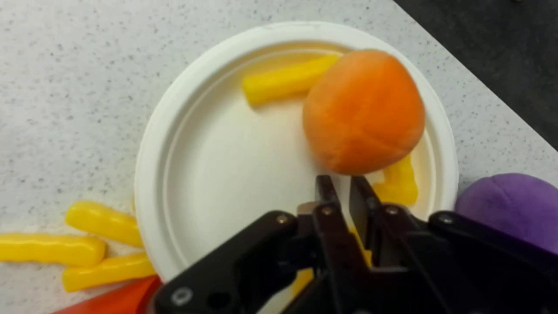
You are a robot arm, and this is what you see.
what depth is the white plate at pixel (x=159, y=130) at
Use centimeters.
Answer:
~15.6 centimeters
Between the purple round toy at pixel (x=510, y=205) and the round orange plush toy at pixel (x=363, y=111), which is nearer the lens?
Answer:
the round orange plush toy
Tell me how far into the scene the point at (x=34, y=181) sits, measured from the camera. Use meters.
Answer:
~0.161 meters
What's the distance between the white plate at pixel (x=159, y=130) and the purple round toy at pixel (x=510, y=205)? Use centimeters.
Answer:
~18.0 centimeters
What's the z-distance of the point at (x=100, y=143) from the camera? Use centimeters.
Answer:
~16.5 centimeters
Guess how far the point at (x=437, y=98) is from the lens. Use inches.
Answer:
~7.0 inches
